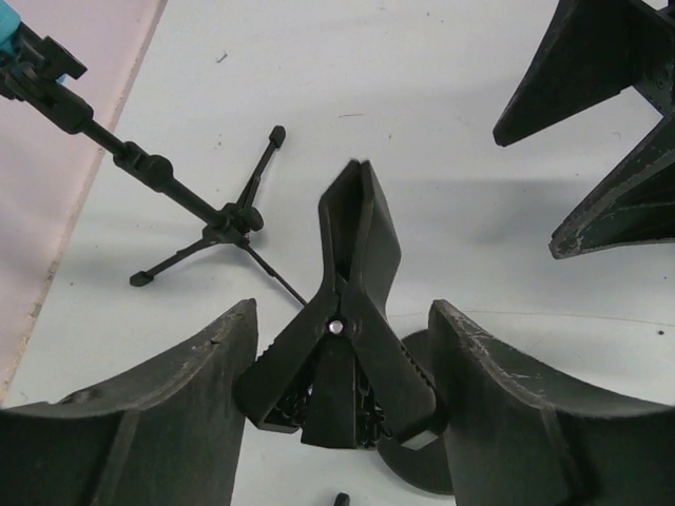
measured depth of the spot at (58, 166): 53.8 centimeters
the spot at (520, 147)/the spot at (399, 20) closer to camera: The spot at (520, 147)
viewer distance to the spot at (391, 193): 40.2 centimeters
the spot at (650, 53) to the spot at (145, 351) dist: 43.9 centimeters
